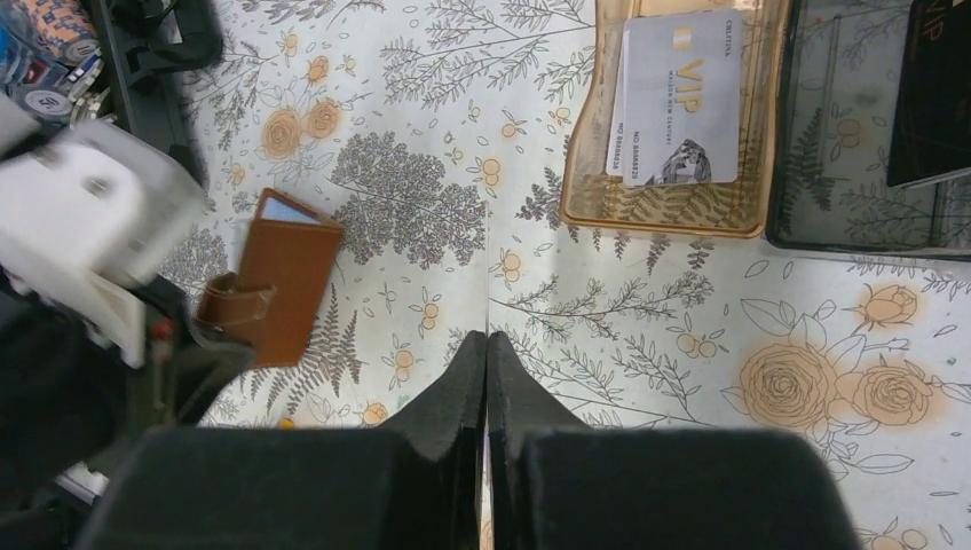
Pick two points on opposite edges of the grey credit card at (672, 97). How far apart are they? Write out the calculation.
Actual span ≈ 5.6 cm
Edge pixels: (624, 97), (741, 97)
Span in pixels = 741 - 624 = 117 px
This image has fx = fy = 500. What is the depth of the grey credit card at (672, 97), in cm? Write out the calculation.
Depth = focal length * actual span / span in pixels = 500 * 5.6 / 117 = 23.9 cm
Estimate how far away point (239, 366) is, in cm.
28.9
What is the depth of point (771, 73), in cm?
23.3
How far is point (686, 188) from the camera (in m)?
0.256
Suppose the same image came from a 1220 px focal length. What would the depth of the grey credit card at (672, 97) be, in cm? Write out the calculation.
Depth = focal length * actual span / span in pixels = 1220 * 5.6 / 117 = 58.4 cm
